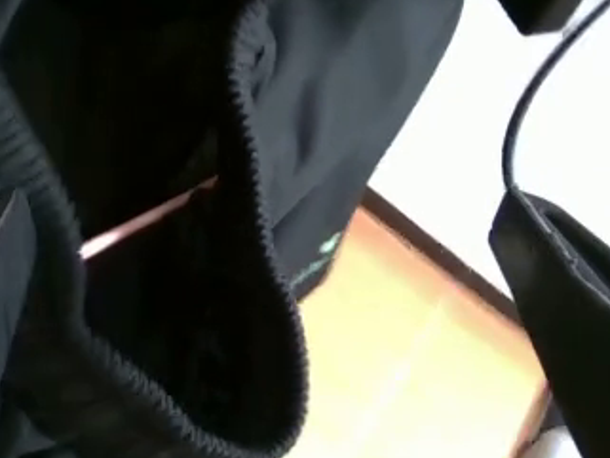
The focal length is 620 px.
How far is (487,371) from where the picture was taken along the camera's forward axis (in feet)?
5.451

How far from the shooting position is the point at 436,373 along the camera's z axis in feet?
5.232

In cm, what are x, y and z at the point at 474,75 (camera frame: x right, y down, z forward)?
(40.0, -37.2, 156.1)

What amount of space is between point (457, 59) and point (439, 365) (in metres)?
0.757

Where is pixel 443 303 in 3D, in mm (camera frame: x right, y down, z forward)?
(373, 206, 1768)

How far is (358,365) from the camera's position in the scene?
1520 mm

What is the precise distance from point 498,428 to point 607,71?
0.850m

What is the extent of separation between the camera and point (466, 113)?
5.296 feet

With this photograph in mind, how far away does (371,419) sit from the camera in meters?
1.435

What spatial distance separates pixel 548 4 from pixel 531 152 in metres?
1.373

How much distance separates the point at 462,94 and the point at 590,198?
0.387m

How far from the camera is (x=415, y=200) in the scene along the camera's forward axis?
1.806m

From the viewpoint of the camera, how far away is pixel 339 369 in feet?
4.885

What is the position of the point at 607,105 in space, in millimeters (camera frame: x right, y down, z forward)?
(646, -268, 1434)

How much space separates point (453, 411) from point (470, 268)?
442 millimetres

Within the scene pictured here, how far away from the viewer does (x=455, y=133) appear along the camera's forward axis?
5.421ft

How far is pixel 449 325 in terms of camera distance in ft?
5.644

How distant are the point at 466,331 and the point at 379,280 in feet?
0.878
